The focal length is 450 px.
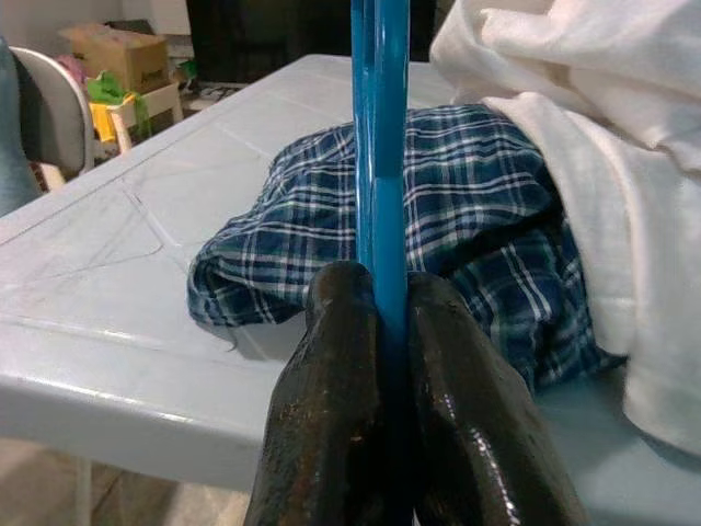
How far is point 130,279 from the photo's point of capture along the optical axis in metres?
0.228

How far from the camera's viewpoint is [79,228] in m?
0.274

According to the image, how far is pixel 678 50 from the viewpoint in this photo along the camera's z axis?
161 mm

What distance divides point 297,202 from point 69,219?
18.1 centimetres

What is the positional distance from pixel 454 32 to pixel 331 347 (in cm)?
21.5

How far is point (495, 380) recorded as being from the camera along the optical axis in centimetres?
6.1

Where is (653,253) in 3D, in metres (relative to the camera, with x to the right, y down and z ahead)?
(0.101, -0.003, 0.149)

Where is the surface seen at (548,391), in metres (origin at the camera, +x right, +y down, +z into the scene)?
(0.072, 0.048, 0.164)

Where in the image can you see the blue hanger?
[378,163]

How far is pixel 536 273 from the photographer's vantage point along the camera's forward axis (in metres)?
0.160

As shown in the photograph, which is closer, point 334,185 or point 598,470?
point 598,470

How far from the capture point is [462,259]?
0.161 meters

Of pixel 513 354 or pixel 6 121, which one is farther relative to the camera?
pixel 6 121

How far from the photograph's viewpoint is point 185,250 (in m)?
0.255

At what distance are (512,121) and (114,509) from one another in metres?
1.004

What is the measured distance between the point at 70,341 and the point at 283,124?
332 millimetres

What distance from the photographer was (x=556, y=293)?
0.155 meters
